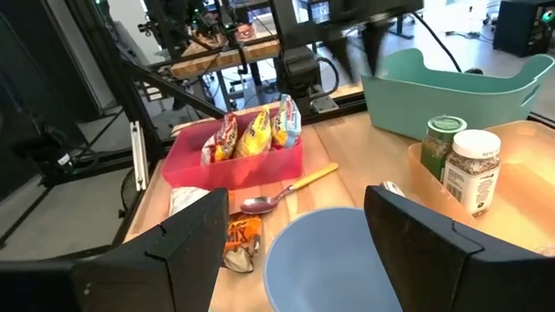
In camera coordinates, the teal bin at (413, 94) has a depth of 47.6 cm.
In camera coordinates, the packet at (218, 146) has a depth of 50.6 cm.
In the photo, the packet at (218, 146) is found to the left of the gripper.
The side-to-side move that centers the gripper on the teal bin is 22.0 cm right.
